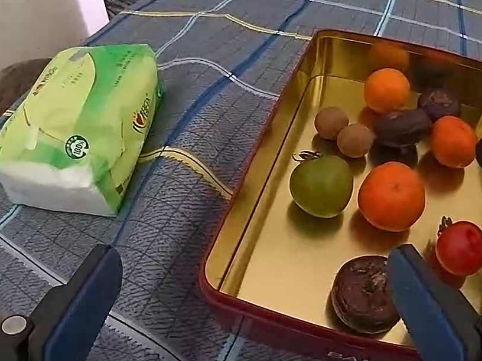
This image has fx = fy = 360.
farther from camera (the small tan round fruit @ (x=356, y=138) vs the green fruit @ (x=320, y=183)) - The small tan round fruit
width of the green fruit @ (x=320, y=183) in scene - 1.5 inches
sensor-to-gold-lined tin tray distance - 8.0 inches
